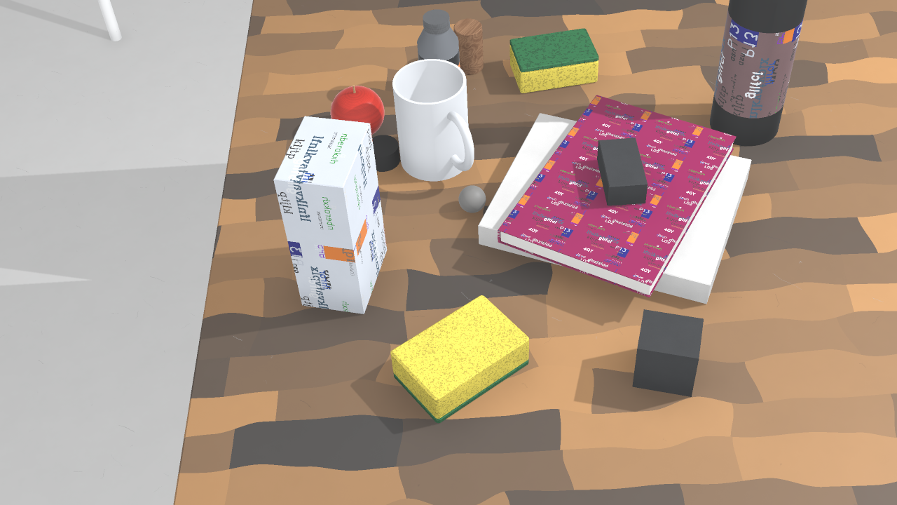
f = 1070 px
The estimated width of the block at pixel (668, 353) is 53 millimeters.
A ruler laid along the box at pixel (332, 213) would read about 192 millimeters.
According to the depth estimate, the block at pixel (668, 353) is 926 millimeters from the camera.
